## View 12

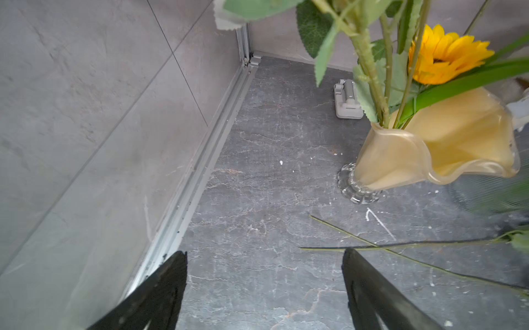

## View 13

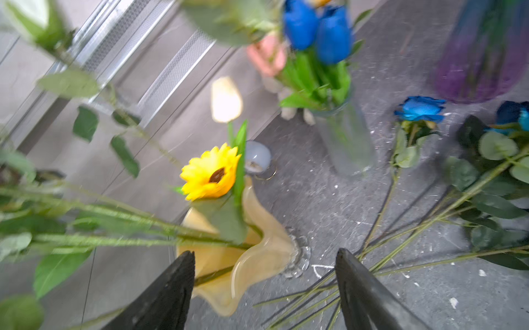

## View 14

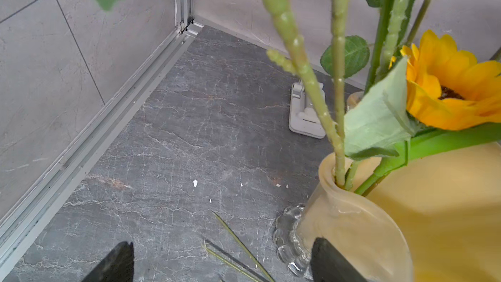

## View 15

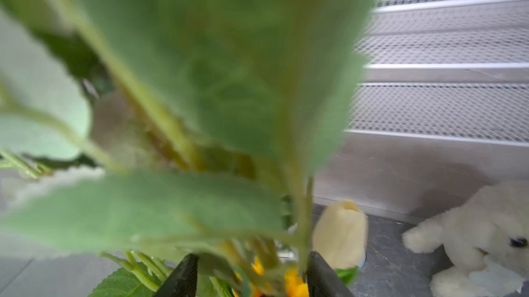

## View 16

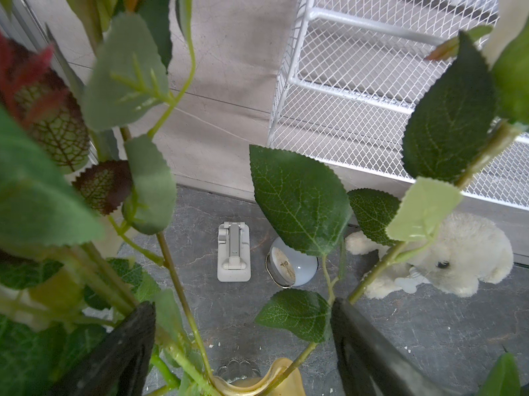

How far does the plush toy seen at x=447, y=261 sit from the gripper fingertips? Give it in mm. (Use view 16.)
357 millimeters
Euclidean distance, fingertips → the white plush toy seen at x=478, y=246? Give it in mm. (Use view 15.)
377 millimeters
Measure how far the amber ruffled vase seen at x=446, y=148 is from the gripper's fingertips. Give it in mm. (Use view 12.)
283 millimeters
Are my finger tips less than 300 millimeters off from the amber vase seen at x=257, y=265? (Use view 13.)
yep
